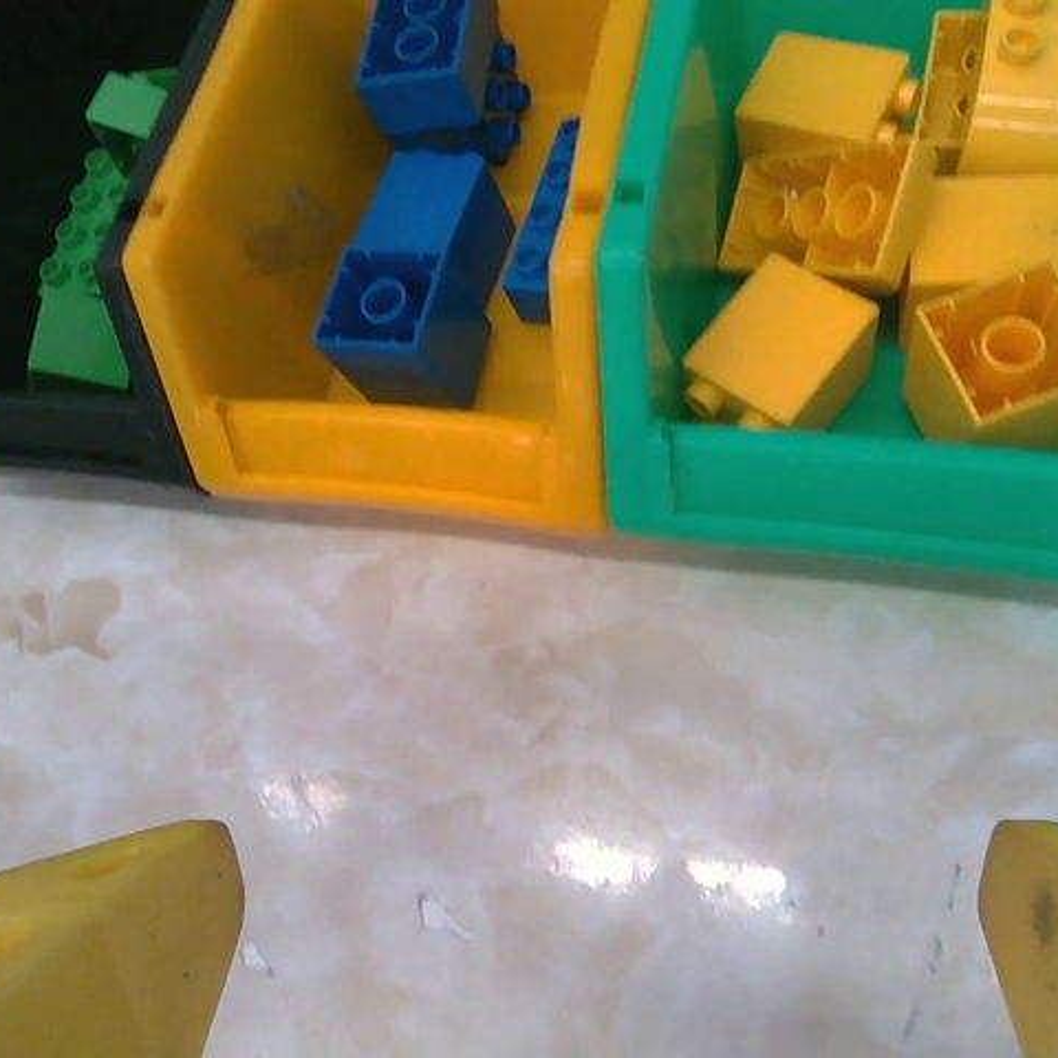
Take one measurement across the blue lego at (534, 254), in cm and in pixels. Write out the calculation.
Physical span ≈ 5.3 cm
Endpoints: (524, 320), (550, 152)
Span in the image = √((550 − 524)² + (320 − 152)²) = 170 px
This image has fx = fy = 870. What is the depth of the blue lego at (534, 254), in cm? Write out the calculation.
Distance = focal length × physical span ÷ span in the image = 870 × 5.3 ÷ 170 = 27.1 cm
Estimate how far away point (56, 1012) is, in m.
0.064
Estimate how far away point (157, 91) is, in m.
0.282
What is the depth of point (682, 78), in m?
0.190
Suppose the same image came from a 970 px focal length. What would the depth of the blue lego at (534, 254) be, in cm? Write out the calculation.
Distance = focal length × physical span ÷ span in the image = 970 × 5.3 ÷ 170 = 30.2 cm
